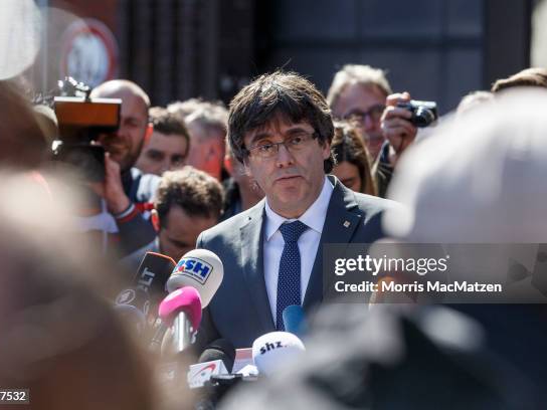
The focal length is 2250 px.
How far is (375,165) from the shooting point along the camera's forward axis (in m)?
10.6

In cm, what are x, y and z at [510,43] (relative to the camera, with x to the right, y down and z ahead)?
(172, -117, 1632)

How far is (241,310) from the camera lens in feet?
22.3

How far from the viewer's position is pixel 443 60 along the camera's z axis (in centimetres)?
2232

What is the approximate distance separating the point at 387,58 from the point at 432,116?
12421 mm

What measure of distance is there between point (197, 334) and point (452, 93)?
1567cm

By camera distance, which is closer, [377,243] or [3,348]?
[3,348]

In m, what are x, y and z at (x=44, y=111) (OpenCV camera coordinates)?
(-0.81, -0.33, 7.95)

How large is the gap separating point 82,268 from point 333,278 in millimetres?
3595

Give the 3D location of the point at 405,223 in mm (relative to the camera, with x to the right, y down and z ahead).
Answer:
(164, 23, 2795)

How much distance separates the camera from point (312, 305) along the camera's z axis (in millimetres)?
6629

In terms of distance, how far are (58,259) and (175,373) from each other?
1560 mm

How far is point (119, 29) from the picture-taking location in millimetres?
21746

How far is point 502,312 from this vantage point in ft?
8.98

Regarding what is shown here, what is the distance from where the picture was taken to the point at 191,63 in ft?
72.2

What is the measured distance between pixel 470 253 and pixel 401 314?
0.16 meters

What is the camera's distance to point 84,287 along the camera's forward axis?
9.73ft

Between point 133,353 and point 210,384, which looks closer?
point 133,353

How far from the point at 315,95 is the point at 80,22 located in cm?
1334

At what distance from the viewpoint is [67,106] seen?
916 cm

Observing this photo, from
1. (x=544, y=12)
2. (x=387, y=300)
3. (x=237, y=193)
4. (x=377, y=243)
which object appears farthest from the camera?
(x=544, y=12)

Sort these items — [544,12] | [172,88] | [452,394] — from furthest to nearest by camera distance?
[172,88] → [544,12] → [452,394]

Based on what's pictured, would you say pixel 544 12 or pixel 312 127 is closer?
pixel 312 127
